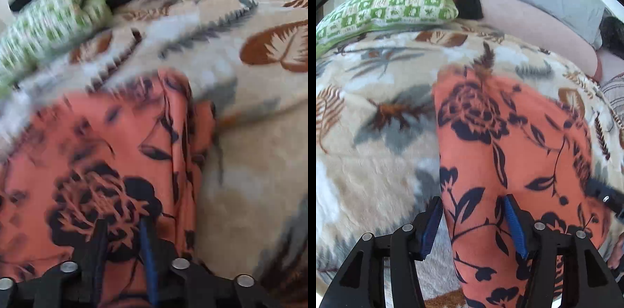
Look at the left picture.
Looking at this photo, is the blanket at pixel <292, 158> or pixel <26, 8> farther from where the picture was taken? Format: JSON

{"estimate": "pixel <26, 8>"}

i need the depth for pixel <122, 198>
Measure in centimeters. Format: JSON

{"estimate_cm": 12.5}

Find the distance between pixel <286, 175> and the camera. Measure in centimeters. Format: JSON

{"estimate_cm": 13.2}

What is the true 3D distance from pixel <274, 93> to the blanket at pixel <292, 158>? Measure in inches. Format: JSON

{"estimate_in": 2.8}

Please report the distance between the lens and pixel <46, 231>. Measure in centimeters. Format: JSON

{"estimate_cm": 13.3}

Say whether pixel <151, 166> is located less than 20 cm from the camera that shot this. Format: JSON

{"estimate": true}

